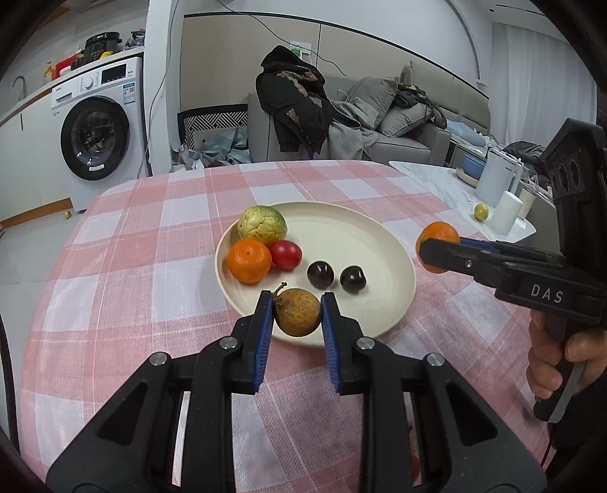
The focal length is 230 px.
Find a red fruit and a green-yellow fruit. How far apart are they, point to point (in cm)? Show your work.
Red fruit: pixel (285, 255), depth ≈ 25.6 cm
Green-yellow fruit: pixel (261, 225), depth ≈ 25.9 cm
Difference in the image plane ≈ 4.3 cm
Depth difference = 25.9 − 25.6 = 0.3 cm
Straight-line distance = √(difference in the image plane² + depth difference²) = √(4.3² + 0.3²) = 4.3 cm
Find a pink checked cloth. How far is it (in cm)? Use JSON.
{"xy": [151, 265], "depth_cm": 25.4}
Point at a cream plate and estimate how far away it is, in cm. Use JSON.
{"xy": [363, 243], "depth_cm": 32.0}
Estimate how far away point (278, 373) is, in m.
0.18
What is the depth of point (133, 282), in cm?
22.7
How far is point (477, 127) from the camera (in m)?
2.57
